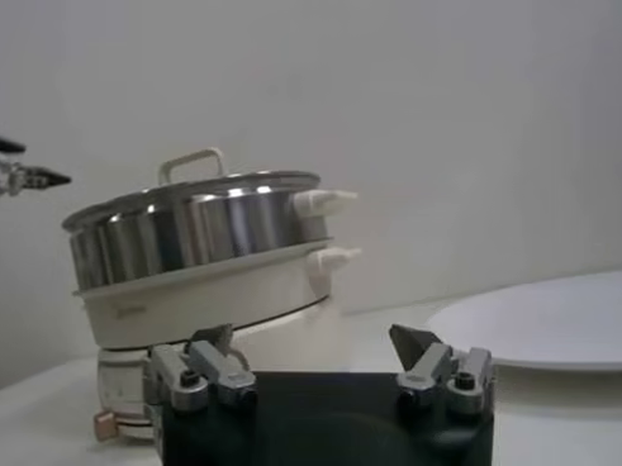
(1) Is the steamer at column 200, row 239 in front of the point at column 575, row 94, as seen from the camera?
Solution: yes
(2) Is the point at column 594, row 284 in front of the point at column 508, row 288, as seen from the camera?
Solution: yes
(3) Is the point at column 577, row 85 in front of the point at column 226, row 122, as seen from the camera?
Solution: yes
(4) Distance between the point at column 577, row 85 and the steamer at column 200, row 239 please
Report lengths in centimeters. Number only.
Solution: 68.5
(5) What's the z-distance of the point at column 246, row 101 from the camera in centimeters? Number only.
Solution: 81.5
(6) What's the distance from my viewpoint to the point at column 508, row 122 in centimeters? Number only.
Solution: 72.7
